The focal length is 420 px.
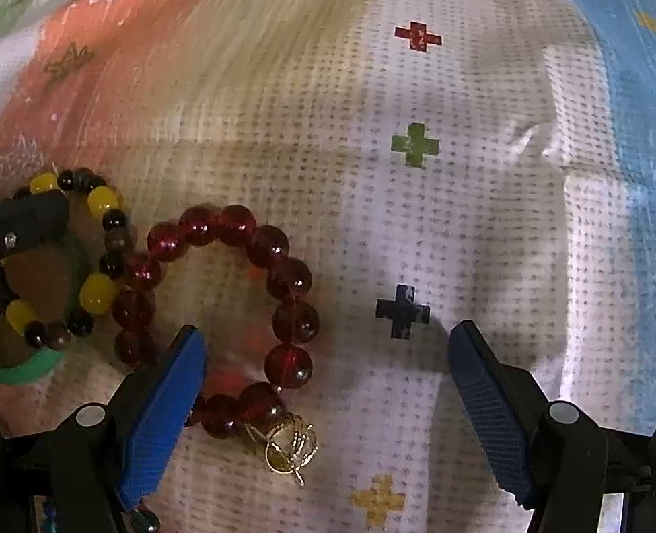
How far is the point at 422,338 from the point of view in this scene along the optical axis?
0.12 m

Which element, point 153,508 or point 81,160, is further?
point 81,160

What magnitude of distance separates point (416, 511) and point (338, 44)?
0.563ft

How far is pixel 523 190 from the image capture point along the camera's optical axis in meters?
0.12

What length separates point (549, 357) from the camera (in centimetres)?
10.9

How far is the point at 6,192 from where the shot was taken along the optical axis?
0.507 ft

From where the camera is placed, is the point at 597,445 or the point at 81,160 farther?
the point at 81,160

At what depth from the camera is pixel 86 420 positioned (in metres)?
0.07

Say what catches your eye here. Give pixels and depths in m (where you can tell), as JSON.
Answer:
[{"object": "gold wire charm", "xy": [292, 443]}, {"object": "red bracelet", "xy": [292, 293]}, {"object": "striped cloth", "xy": [537, 194], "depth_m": 0.124}, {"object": "yellow-and-black bracelet", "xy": [97, 293]}]

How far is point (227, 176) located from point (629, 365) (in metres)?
0.15

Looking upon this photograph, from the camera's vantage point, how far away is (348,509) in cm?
10.3

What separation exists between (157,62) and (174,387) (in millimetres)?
150

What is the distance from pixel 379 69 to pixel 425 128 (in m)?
0.03

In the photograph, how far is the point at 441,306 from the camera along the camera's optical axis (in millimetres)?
118

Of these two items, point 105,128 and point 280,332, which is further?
point 105,128

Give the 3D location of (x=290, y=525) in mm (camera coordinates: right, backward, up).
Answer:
(-11, -103, -75)

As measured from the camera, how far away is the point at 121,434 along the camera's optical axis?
0.07m

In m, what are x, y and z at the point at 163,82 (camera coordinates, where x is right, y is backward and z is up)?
(-0.073, -0.160, 0.080)
